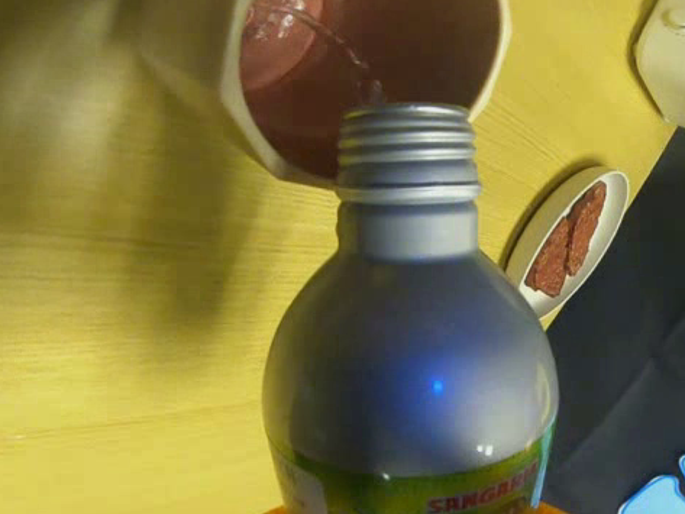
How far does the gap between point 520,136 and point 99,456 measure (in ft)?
1.43

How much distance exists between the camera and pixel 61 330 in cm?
23.1

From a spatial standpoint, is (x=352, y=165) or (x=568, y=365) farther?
(x=568, y=365)

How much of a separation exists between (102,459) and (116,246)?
0.19 meters

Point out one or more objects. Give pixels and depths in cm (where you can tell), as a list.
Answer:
- wooden table (31, 285): 20.9 cm
- silver metal bottle (410, 387): 7.5 cm
- cream cup (235, 54)
- small plate (571, 239): 47.2 cm

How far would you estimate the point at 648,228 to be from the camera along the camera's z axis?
64.9 centimetres

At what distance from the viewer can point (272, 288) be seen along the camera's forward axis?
1.000 feet

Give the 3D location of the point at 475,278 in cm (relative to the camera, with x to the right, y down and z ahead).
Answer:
(2.5, 0.4, 8.6)

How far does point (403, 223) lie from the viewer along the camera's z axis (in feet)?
0.28

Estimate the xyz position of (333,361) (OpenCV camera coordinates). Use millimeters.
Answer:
(-2, 20, 80)

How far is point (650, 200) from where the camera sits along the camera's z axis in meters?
0.65

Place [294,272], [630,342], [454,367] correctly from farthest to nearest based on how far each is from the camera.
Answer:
[630,342]
[294,272]
[454,367]

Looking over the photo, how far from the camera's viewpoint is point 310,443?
8.1cm

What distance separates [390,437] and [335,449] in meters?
0.01

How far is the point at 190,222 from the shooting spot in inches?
9.72

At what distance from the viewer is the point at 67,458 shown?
0.27 meters

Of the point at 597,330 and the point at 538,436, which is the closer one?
the point at 538,436

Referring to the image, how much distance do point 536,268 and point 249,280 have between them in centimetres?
31.0
